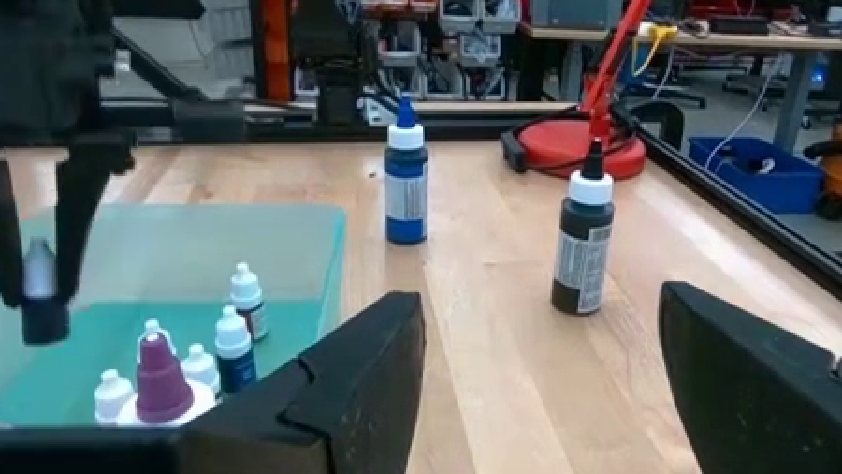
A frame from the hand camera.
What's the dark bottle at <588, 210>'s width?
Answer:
Roughly 32 mm
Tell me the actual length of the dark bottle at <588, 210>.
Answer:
Roughly 114 mm
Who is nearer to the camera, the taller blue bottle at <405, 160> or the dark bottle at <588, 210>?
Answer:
The dark bottle
